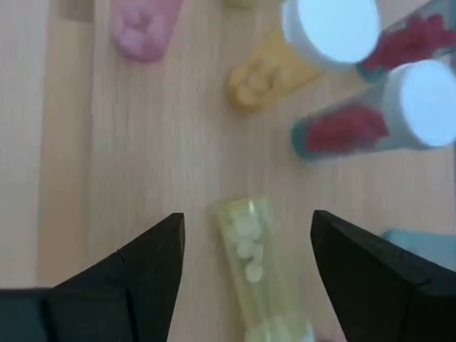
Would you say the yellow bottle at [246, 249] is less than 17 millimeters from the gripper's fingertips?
No
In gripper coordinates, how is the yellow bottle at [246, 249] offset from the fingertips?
1 millimeter to the right; 23 millimeters down; 19 millimeters forward
